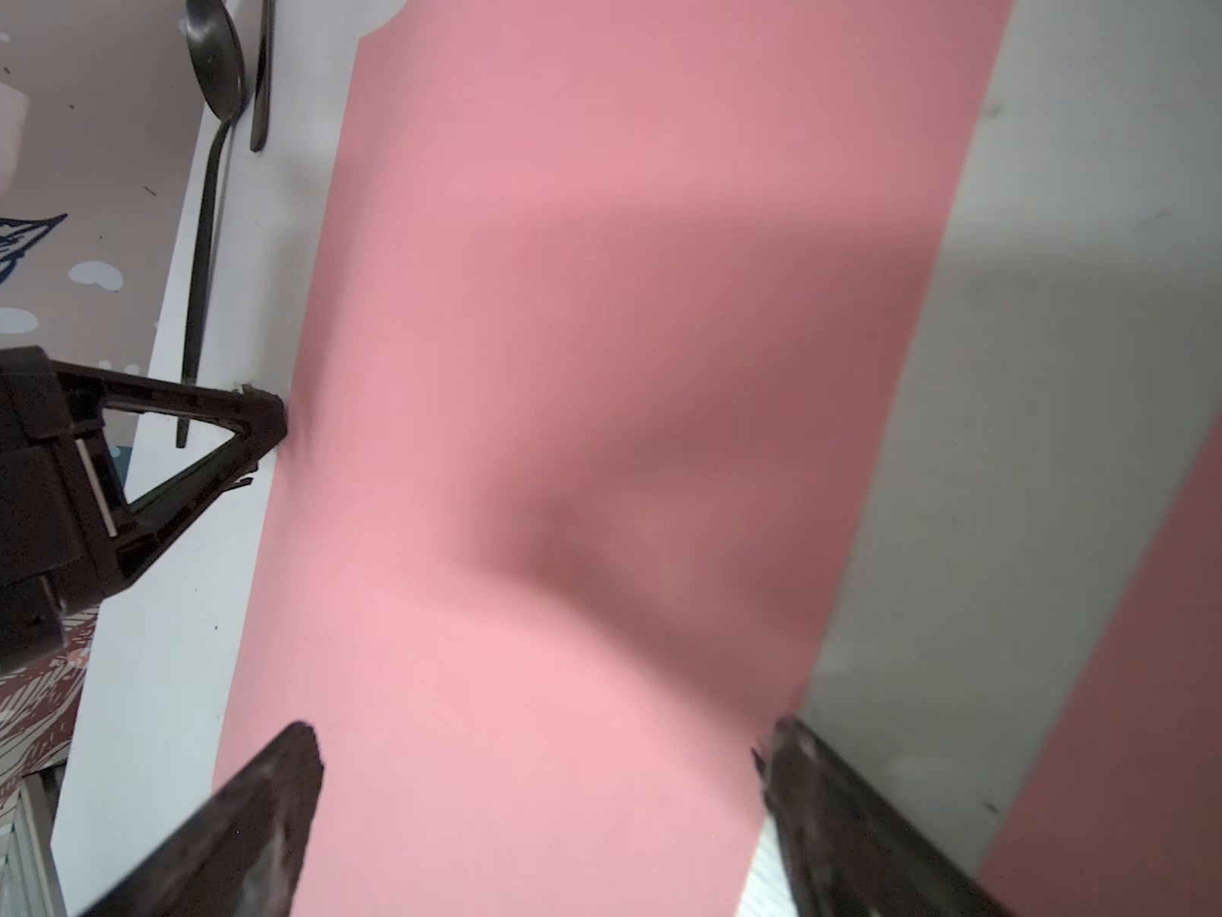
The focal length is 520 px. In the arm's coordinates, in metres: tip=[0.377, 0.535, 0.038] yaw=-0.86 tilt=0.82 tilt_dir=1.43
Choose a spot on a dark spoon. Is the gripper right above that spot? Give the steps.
Dark spoon: at (215, 57)
Going straight down, the gripper lands at: (610, 705)
Gap right in the image: about -0.195 m
Gap up in the image: about 0.238 m
Image right, in the arm's axes = (cos(yaw), sin(yaw)) = (cos(-0.86), sin(-0.86)) = (0.652, -0.758)
Image up, in the arm's axes = (-sin(yaw), cos(yaw)) = (0.758, 0.652)
Move = gap right * image right + gap up * image up = -0.195 * (0.652, -0.758) + 0.238 * (0.758, 0.652) = (0.053, 0.303) m
Target = tip + move = (0.377, 0.535) + (0.053, 0.303) = (0.430, 0.838) m
Distance to move = sqrt(0.053^2 + 0.303^2) = 0.308 m
Lined up (within 0.02 m)? 0.308 >= 0.02, so no
